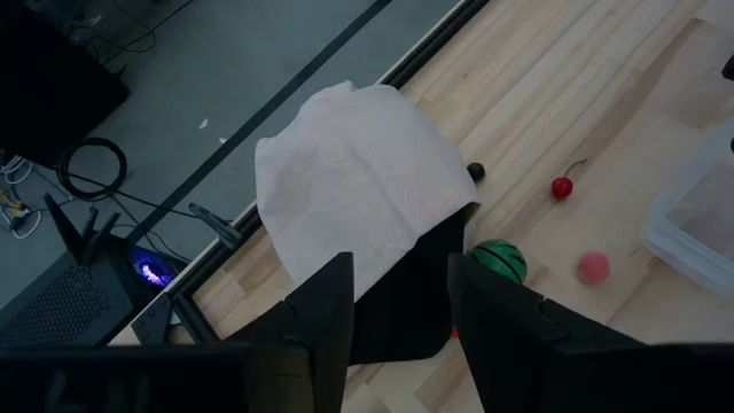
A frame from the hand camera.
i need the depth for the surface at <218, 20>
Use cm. 203.2cm.
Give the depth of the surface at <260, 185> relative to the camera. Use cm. 34.8cm.
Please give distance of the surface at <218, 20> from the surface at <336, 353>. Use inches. 93.7in.
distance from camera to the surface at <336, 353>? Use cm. 7.9cm.
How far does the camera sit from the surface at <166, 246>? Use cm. 151.8cm.
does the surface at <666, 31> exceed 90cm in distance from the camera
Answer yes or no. No.
